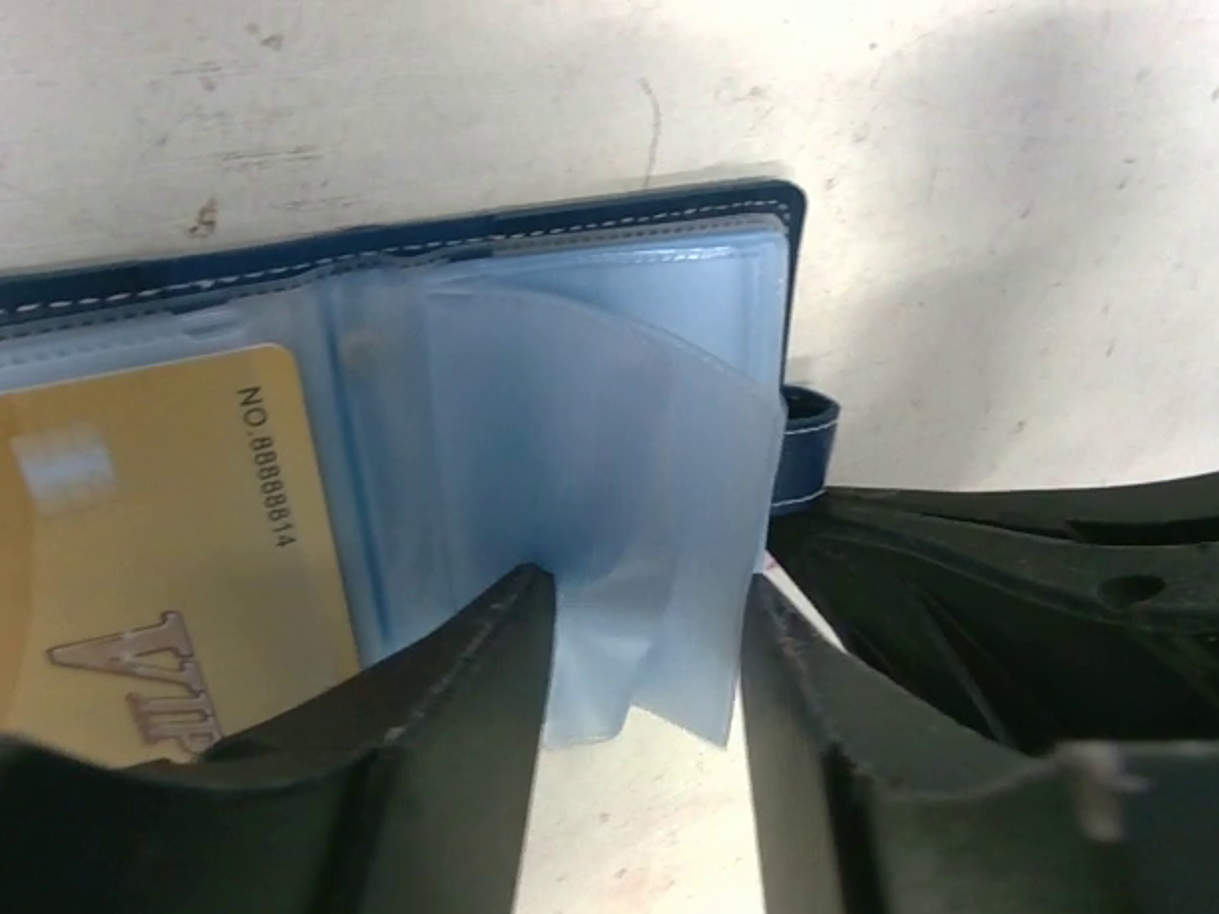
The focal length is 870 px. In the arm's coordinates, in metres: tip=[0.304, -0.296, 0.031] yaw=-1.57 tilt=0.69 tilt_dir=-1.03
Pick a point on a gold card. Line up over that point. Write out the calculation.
Gold card: pixel (70, 560)
Where the gripper would land: (640, 586)
Error right in the image: about -0.076 m
Error up in the image: about 0.029 m
Image right, in the arm's axes = (cos(yaw), sin(yaw)) = (cos(-1.57), sin(-1.57)) = (0.001, -1.000)
Image up, in the arm's axes = (-sin(yaw), cos(yaw)) = (1.000, 0.001)
Move = error right * image right + error up * image up = -0.076 * (0.001, -1.000) + 0.029 * (1.000, 0.001) = (0.029, 0.076) m
Goal = tip + move = (0.304, -0.296) + (0.029, 0.076) = (0.333, -0.220) m
Length of the move = sqrt(0.029^2 + 0.076^2) = 0.081 m
Lined up to begin with (within 0.02 m)? 0.081 >= 0.02, so no
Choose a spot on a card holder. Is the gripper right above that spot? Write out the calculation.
Card holder: pixel (329, 243)
Where the gripper would land: (640, 586)
Error right in the image: about -0.036 m
Error up in the image: about 0.060 m
Image right, in the arm's axes = (cos(yaw), sin(yaw)) = (cos(-1.57), sin(-1.57)) = (0.001, -1.000)
Image up, in the arm's axes = (-sin(yaw), cos(yaw)) = (1.000, 0.001)
Move = error right * image right + error up * image up = -0.036 * (0.001, -1.000) + 0.060 * (1.000, 0.001) = (0.060, 0.036) m
Goal = tip + move = (0.304, -0.296) + (0.060, 0.036) = (0.364, -0.260) m
Length of the move = sqrt(0.060^2 + 0.036^2) = 0.070 m
Lined up (within 0.02 m)? 0.070 >= 0.02, so no
